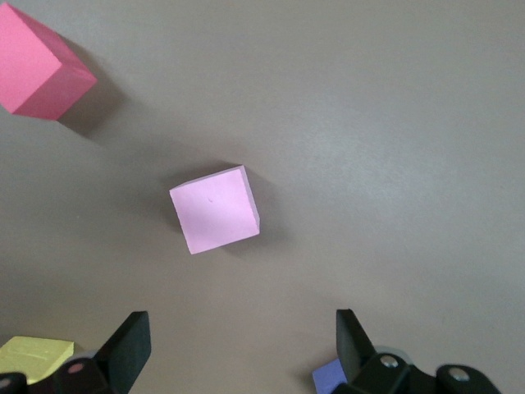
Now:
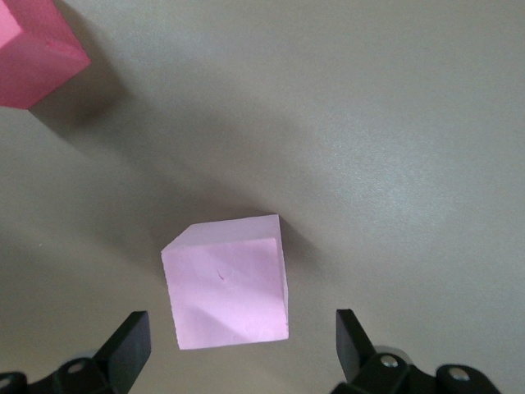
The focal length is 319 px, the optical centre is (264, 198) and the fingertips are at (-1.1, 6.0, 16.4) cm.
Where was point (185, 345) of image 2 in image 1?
[194, 249]
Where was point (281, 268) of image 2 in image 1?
[248, 189]
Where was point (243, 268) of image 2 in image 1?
[223, 192]
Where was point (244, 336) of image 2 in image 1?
[231, 237]
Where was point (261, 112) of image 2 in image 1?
[220, 96]
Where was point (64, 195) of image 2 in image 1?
[90, 177]
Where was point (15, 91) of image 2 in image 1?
[51, 107]
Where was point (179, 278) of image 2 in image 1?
[183, 206]
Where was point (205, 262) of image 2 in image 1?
[198, 192]
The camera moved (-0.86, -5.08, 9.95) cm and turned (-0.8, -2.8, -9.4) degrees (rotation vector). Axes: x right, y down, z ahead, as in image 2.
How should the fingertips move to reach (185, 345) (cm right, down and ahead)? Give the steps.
In image 1: (194, 249)
Lens distortion: small
Without the rotation = (194, 249) rotated by (0.8, 2.8, 9.4) degrees = (203, 233)
Parallax in y = 233 - 345 = -112 px
Pixels from centre = 233 - 198 = 35 px
Depth = (focal length * move down - pixels from centre * move ahead) / parallax = (319 * (-5.08) - 35 * 9.95) / (-112) = (-1620.52 - 348.25) / (-112) = -1968.77 / (-112) = 17.6 cm
Right of the camera = (x - centre x) * depth / focal length = (185 - 264) * 17.6 / 319 = -4.4 cm
Down from the camera = (y - centre y) * depth / focal length = (345 - 198) * 17.6 / 319 = 8.1 cm
Offset = (right, down, depth) - fingertips = (-4.4, 8.1, 17.6) - (-1.1, 6.0, 16.4) = (-3.3, 2.1, 1.2) cm
Between the fingers? no
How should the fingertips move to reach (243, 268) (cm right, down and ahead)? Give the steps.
In image 1: (223, 192)
Lens distortion: small
Without the rotation = (223, 192) rotated by (0.8, 2.8, 9.4) degrees = (241, 182)
Parallax in y = 182 - 268 = -86 px
Pixels from centre = 182 - 198 = -16 px
Depth = (focal length * move down - pixels from centre * move ahead) / parallax = (319 * (-5.08) - (-16) * 9.95) / (-86) = (-1620.52 - (-159.2)) / (-86) = -1461.32 / (-86) = 17.0 cm
Right of the camera = (x - centre x) * depth / focal length = (243 - 264) * 17.0 / 319 = -1.1 cm
Down from the camera = (y - centre y) * depth / focal length = (268 - 198) * 17.0 / 319 = 3.7 cm
Offset = (right, down, depth) - fingertips = (-1.1, 3.7, 17.0) - (-1.1, 6.0, 16.4) = (0.0, -2.3, 0.6) cm
Between the fingers? no
